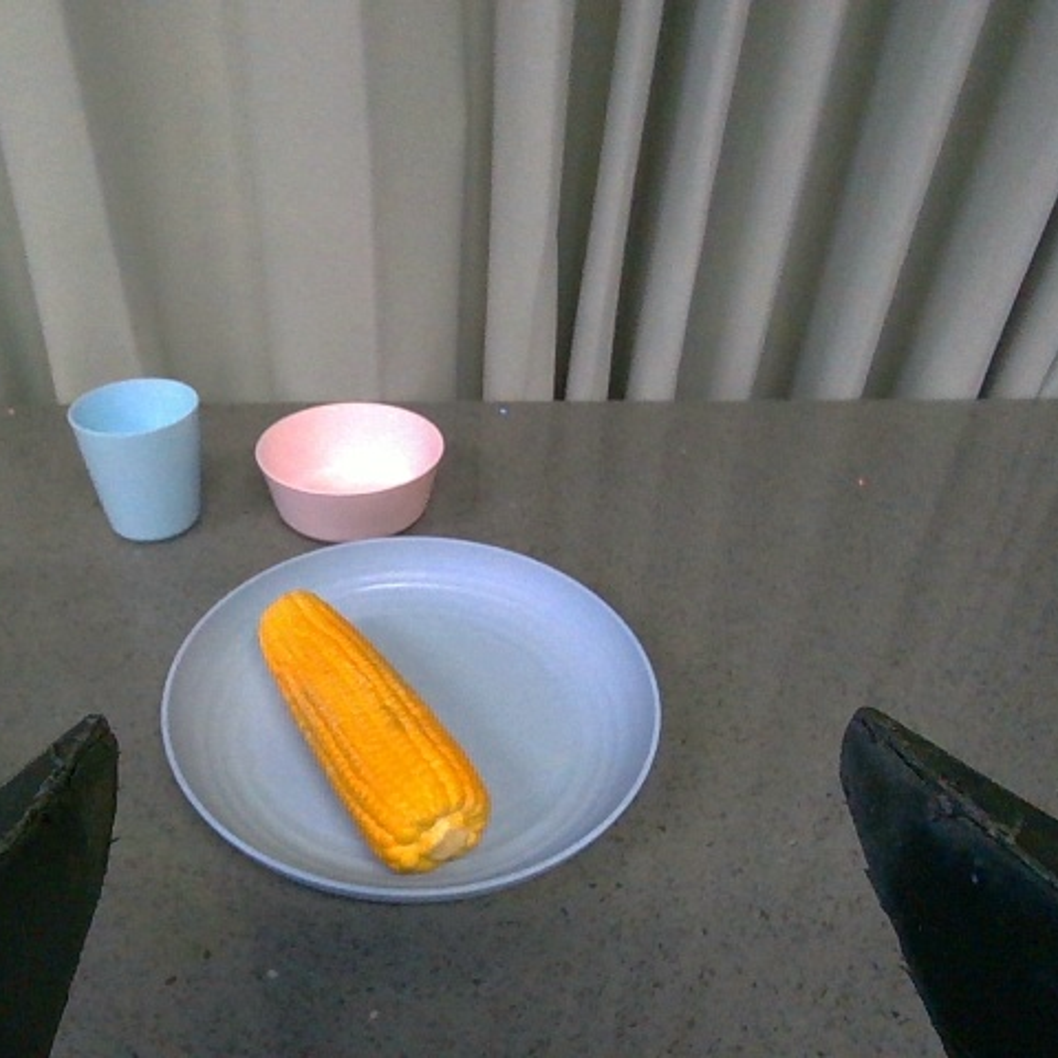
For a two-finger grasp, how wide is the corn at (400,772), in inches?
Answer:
1.9 in
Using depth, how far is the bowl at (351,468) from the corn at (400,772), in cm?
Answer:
31.1 cm
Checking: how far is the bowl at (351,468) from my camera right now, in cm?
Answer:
61.3 cm
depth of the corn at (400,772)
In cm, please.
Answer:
33.8 cm
